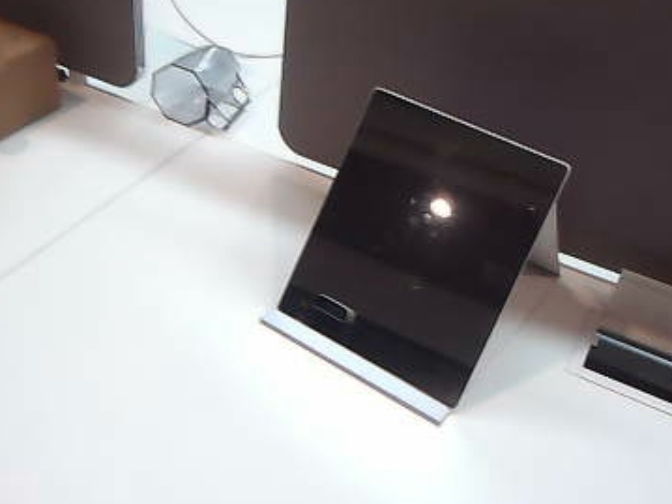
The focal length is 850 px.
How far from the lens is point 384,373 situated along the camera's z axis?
0.752m

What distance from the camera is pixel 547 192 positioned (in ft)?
2.316

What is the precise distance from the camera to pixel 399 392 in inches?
29.09

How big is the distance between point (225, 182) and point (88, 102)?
0.240 metres

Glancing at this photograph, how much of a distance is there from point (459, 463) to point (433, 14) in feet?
1.366

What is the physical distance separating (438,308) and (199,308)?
0.226 meters

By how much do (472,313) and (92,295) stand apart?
352 millimetres

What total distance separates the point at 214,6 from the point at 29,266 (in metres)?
0.672

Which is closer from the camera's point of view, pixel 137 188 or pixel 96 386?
pixel 96 386

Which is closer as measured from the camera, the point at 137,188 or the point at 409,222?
the point at 409,222

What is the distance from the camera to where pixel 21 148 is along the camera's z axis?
98.0 centimetres

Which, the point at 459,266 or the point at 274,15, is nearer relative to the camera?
the point at 459,266

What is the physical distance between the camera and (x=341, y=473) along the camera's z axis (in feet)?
2.202

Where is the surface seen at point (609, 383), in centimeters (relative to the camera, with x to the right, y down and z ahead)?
(25.1, 12.0, 78.2)

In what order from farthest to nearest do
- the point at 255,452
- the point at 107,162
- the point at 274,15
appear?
the point at 274,15
the point at 107,162
the point at 255,452

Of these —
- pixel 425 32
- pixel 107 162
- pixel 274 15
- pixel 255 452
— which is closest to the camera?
pixel 255 452

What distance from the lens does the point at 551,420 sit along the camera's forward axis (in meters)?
0.738

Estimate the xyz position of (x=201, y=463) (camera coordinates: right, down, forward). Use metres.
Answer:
(-0.105, 0.164, 0.666)

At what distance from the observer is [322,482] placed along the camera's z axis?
2.175 ft

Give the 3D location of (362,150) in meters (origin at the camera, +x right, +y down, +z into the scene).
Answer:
(0.024, -0.093, 0.779)

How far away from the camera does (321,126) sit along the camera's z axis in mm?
955

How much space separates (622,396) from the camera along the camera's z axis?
77.0 cm

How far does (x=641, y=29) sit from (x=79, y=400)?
0.565 m
